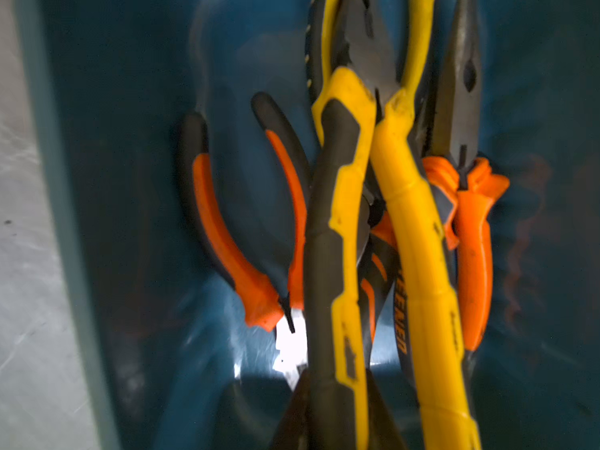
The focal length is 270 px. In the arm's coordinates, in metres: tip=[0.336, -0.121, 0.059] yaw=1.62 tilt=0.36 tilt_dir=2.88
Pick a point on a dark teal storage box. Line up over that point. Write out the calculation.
Dark teal storage box: at (579, 263)
Spot straight below the gripper: (322, 325)
Gap right in the image: about 0.092 m
Gap up in the image: about 0.039 m
Image right, in the arm's axes = (cos(yaw), sin(yaw)) = (cos(1.62), sin(1.62)) = (-0.049, 0.999)
Image up, in the arm's axes = (-sin(yaw), cos(yaw)) = (-0.999, -0.049)
Move = gap right * image right + gap up * image up = 0.092 * (-0.049, 0.999) + 0.039 * (-0.999, -0.049) = (-0.043, 0.090) m
Target = tip + move = (0.336, -0.121) + (-0.043, 0.090) = (0.293, -0.031) m
Distance to move = sqrt((-0.043)^2 + 0.090^2) = 0.100 m
Lined up before moving (within 0.02 m)? 0.100 >= 0.02, so no
